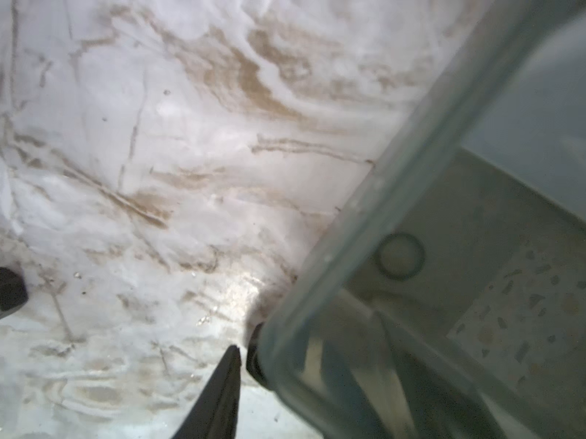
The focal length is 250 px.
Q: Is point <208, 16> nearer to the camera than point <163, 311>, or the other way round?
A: Point <208, 16>.
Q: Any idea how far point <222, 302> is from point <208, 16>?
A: Approximately 9.7cm.
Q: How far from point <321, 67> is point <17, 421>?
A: Approximately 23.9cm.
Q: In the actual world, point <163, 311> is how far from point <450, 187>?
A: Approximately 11.9cm.
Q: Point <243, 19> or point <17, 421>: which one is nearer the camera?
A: Point <243, 19>.
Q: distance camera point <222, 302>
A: Approximately 10.0cm.
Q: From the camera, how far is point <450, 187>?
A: Approximately 7.9cm.
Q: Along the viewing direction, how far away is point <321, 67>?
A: Approximately 7.9cm.
